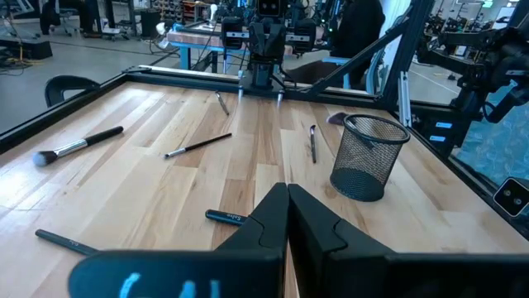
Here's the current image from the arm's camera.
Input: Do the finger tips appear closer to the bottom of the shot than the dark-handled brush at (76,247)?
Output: No.
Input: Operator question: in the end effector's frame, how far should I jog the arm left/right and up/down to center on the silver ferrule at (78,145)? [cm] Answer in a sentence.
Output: In gripper coordinates, pointing the fingers straight at the silver ferrule at (78,145) calls for a shift of 29.7 cm left and 7.3 cm down.
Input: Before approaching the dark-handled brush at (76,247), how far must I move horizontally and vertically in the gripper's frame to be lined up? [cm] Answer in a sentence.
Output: The alignment correction needed for the dark-handled brush at (76,247) in the tool frame is 19.5 cm left and 11.9 cm down.
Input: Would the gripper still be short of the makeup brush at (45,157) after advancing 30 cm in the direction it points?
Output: no
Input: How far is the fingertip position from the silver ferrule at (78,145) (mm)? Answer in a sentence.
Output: From the fingertips, the distance to the silver ferrule at (78,145) comes to 418 mm.
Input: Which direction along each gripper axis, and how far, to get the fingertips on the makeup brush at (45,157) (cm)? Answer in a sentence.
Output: Using the gripper's own axes, the move from the fingertips to the makeup brush at (45,157) is 31.3 cm left, 7.6 cm down and 24.0 cm forward.
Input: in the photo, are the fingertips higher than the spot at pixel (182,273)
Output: Yes.
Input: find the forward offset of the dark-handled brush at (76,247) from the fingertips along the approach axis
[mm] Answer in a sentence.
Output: Along the tool axis, the dark-handled brush at (76,247) sits beyond the tool tip by 113 mm.
